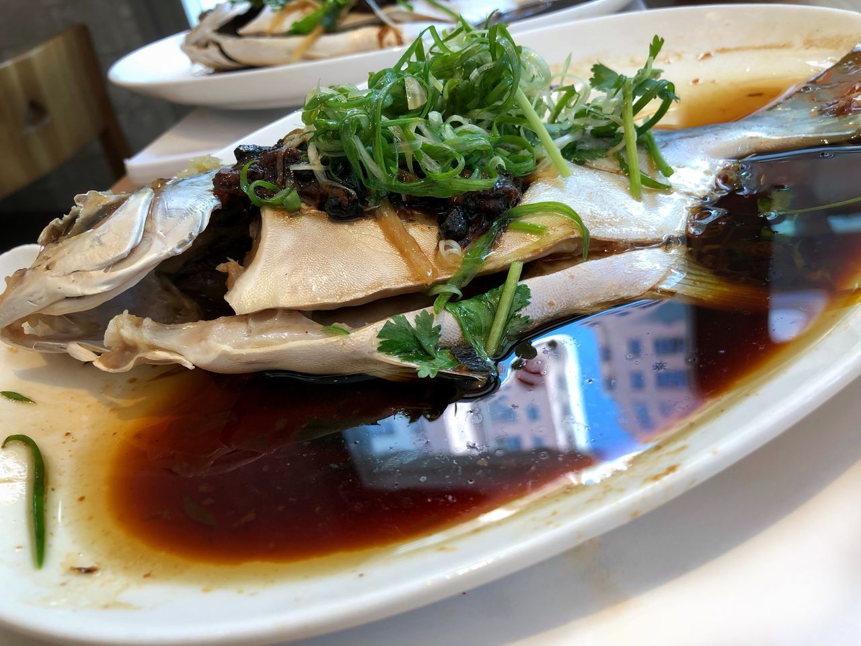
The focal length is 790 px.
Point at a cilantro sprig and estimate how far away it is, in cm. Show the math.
Location: (617, 118)
Edge pixels: (600, 157), (655, 37)
Span in pixels = sqrt((655 - 600)^2 + (157 - 37)^2) = 132 px
Physical span ≈ 5.5 cm
Distance = focal length * physical span / span in pixels = 790 * 5.5 / 132 = 32.9 cm
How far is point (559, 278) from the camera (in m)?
0.290
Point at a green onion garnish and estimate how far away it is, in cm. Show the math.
Location: (439, 116)
Edge pixels: (310, 145), (547, 93)
Span in pixels = sqrt((547 - 310)^2 + (145 - 93)^2) = 243 px
Physical span ≈ 9.0 cm
Distance = focal length * physical span / span in pixels = 790 * 9.0 / 243 = 29.3 cm
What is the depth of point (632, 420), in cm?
25.3
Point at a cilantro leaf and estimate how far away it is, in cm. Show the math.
Location: (485, 313)
Edge pixels: (460, 326), (528, 304)
Span in pixels = sqrt((528 - 460)^2 + (326 - 304)^2) = 71 px
Physical span ≈ 2.5 cm
Distance = focal length * physical span / span in pixels = 790 * 2.5 / 71 = 27.8 cm
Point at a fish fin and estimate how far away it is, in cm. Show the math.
Location: (712, 289)
Edge pixels: (662, 280), (768, 301)
Span in pixels = sqrt((768 - 662)^2 + (301 - 280)^2) = 108 px
Physical span ≈ 4.0 cm
Distance = focal length * physical span / span in pixels = 790 * 4.0 / 108 = 29.3 cm
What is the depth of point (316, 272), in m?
0.275
